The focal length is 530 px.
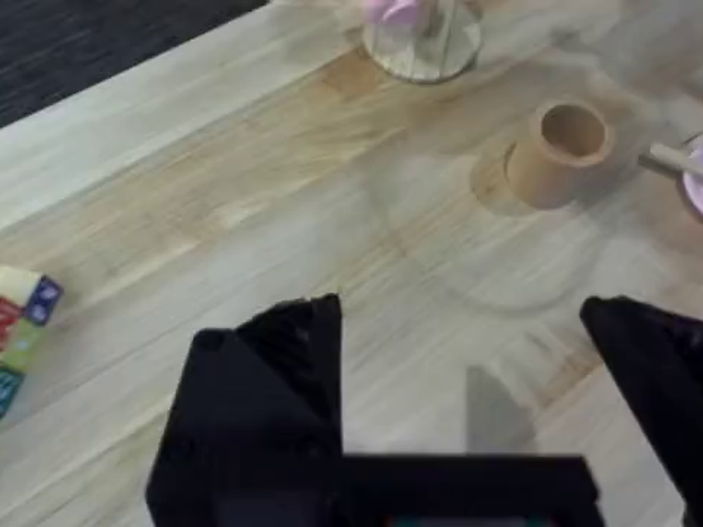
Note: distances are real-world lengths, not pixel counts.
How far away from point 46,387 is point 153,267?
10.2 centimetres

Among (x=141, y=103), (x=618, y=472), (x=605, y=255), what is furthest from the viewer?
(x=141, y=103)

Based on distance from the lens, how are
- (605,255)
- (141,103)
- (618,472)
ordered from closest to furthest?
(618,472) < (605,255) < (141,103)

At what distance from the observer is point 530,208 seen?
1.344 feet

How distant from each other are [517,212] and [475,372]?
5.11 inches

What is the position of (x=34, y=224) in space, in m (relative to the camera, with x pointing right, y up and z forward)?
(-0.232, 0.028, 0.387)

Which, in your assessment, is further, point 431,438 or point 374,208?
point 374,208

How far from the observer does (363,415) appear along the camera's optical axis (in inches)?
13.47

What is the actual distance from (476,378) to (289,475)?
10.85 inches

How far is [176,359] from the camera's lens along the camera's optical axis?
13.82 inches

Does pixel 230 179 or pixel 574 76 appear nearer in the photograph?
pixel 230 179

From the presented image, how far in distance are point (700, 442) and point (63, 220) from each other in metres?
0.402

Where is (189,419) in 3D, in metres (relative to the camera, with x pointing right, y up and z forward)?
(-0.036, -0.035, 0.117)

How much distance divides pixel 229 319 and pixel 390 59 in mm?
256

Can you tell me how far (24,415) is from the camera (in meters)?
0.331

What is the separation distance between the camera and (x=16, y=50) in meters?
1.553

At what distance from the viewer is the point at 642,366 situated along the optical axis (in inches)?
5.63

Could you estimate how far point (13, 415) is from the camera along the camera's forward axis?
331 millimetres

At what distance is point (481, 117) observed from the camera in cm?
44.2

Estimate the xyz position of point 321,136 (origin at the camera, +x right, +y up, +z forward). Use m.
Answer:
(-0.024, 0.102, 0.429)

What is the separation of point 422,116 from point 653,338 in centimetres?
32.7

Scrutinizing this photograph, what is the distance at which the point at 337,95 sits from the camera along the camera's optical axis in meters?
0.445

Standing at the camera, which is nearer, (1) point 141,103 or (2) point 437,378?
(2) point 437,378
